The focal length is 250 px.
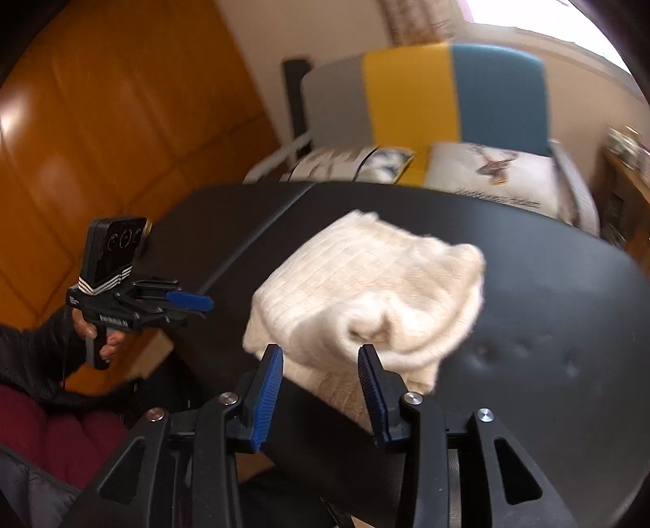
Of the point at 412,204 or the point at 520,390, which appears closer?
the point at 520,390

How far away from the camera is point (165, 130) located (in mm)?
1000

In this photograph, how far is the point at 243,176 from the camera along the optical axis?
1.539 m

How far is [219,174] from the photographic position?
1.388m

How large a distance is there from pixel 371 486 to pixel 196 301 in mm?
320

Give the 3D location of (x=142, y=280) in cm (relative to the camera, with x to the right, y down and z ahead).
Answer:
(-20.7, -0.2, 23.7)

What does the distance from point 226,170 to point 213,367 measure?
4.603 feet

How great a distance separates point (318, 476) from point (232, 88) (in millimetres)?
1892

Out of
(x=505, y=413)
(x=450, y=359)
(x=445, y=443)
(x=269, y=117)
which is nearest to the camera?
(x=445, y=443)

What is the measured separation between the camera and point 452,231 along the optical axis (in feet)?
1.475

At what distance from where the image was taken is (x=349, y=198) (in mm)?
635

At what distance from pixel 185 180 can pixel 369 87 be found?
110.6 centimetres

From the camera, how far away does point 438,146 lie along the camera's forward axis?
32.24 inches

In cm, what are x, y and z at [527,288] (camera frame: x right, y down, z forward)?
(34.9, 1.0, 31.3)

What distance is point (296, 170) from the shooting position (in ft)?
3.586

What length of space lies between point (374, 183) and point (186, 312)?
591 mm

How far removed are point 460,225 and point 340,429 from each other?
44.3 centimetres

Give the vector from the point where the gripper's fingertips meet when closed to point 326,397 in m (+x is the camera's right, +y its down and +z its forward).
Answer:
(0.006, 0.117, 0.182)

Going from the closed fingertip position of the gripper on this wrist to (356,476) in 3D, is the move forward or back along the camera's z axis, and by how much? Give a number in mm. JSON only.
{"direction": "forward", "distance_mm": 107}

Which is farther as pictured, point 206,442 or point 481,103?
point 481,103

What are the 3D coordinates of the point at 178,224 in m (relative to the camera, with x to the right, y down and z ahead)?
(-0.629, -0.260, 0.965)

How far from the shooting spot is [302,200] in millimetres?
707

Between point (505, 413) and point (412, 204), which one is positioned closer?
point (505, 413)

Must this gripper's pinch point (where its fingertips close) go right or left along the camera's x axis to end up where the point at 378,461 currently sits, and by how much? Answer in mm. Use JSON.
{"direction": "right", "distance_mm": 70}

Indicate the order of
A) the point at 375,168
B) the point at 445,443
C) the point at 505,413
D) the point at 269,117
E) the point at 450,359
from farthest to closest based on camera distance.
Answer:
the point at 269,117 → the point at 375,168 → the point at 450,359 → the point at 505,413 → the point at 445,443

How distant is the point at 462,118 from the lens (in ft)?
2.278

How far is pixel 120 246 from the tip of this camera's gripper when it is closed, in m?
0.231
